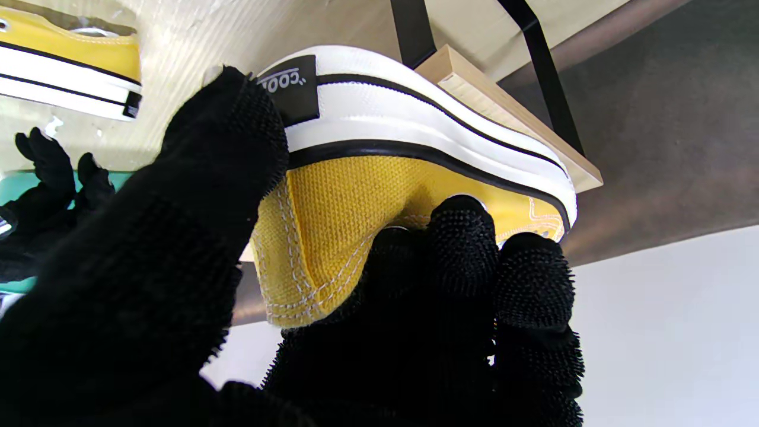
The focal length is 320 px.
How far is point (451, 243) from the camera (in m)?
0.094
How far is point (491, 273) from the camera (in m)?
0.099
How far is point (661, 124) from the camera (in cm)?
23.5
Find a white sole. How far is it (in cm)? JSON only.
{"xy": [43, 79], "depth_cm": 21.6}
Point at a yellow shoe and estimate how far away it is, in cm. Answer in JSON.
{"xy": [67, 69], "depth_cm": 21.8}
